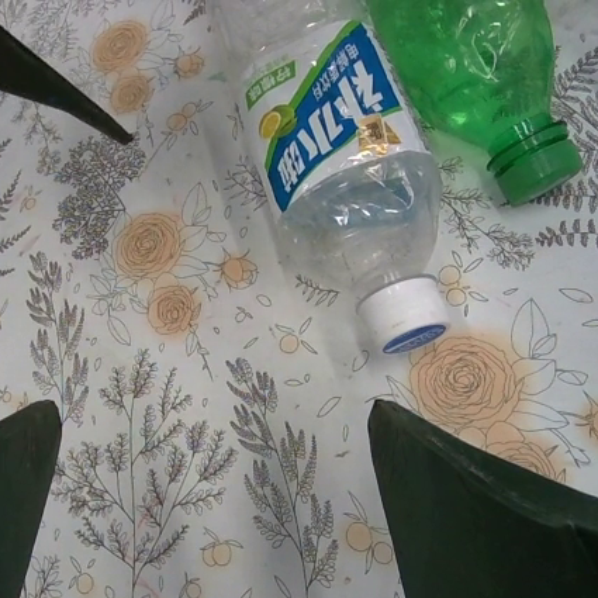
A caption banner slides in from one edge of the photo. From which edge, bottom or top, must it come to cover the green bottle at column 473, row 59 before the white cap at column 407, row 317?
Top

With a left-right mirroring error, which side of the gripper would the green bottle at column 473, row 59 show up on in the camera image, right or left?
Left

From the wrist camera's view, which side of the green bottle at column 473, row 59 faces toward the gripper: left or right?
Left

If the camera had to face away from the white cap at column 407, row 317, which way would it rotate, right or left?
Left

